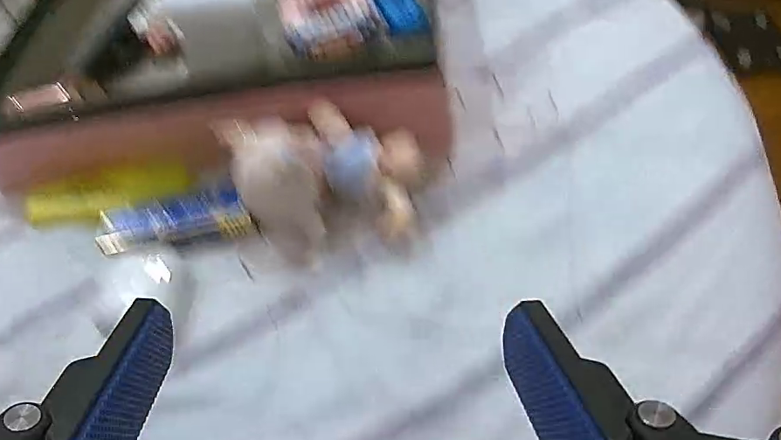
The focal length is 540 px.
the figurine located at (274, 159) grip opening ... 34 millimetres.
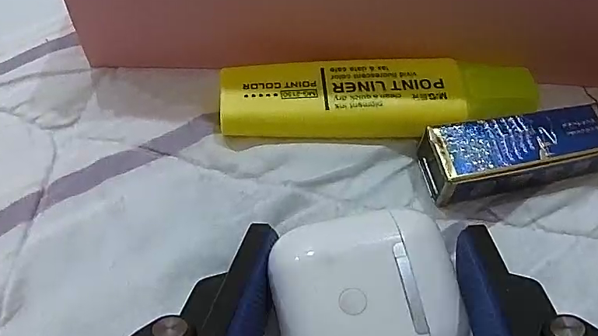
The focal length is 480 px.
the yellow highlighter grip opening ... 25 millimetres.
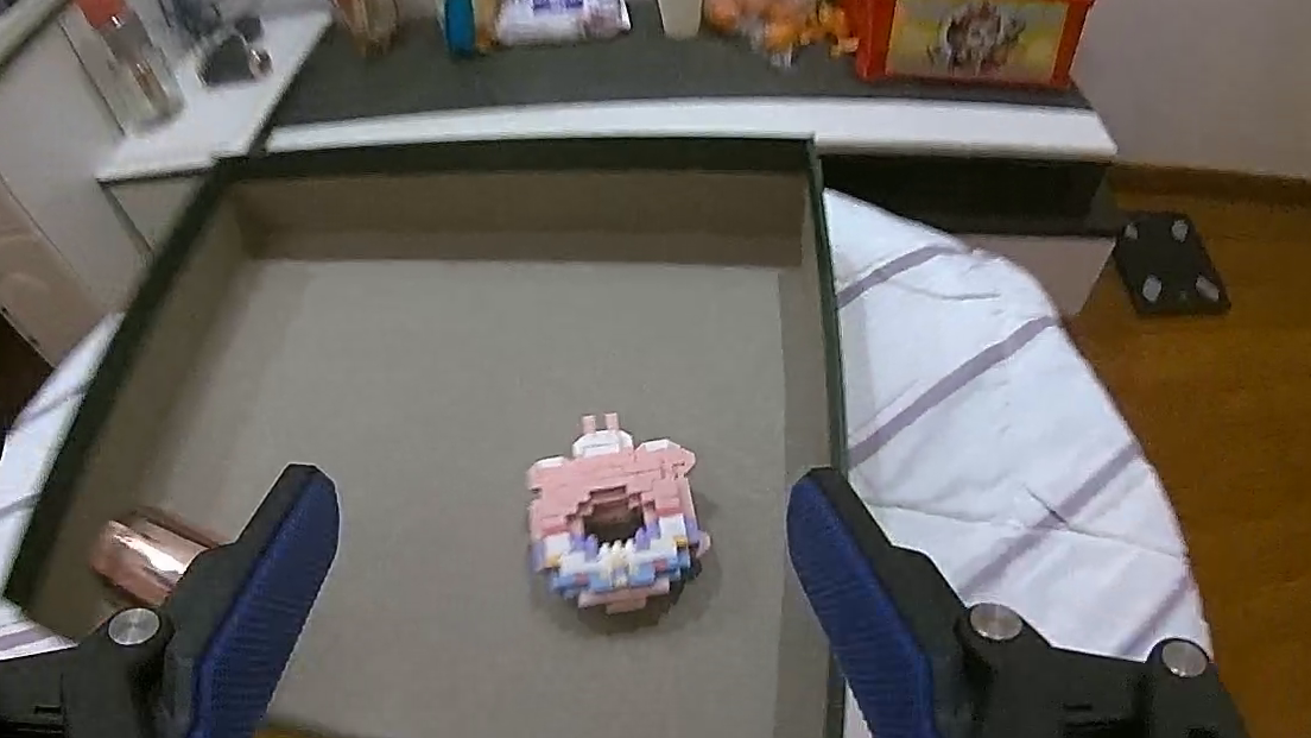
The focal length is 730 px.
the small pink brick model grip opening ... 52 millimetres.
